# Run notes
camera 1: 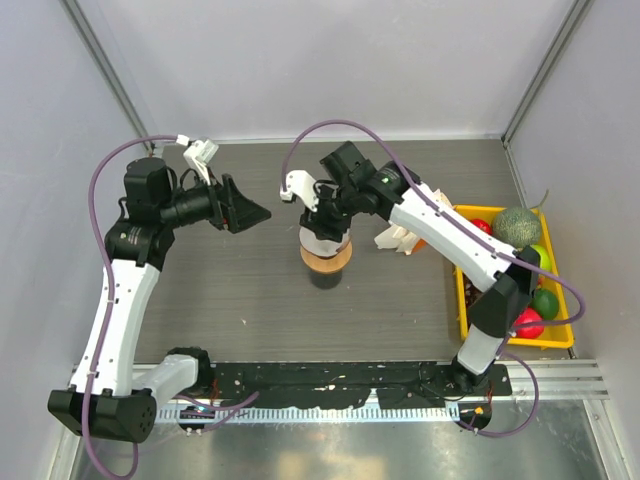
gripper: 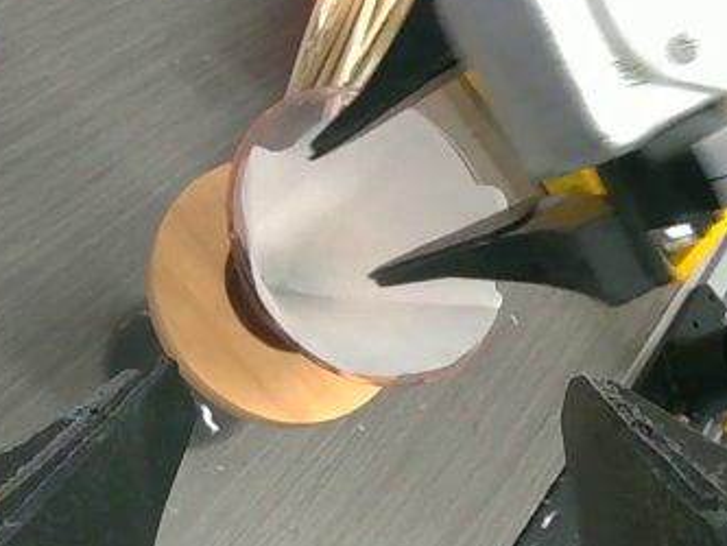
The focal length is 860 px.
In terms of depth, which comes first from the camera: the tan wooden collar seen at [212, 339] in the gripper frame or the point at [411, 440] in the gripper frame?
the tan wooden collar seen at [212, 339] in the gripper frame

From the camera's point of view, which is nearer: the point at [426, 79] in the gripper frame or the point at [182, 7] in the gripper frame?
the point at [426, 79] in the gripper frame

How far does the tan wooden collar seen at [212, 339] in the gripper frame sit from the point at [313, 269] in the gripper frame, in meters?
around 0.050 meters

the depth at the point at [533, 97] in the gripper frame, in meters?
around 0.150 meters

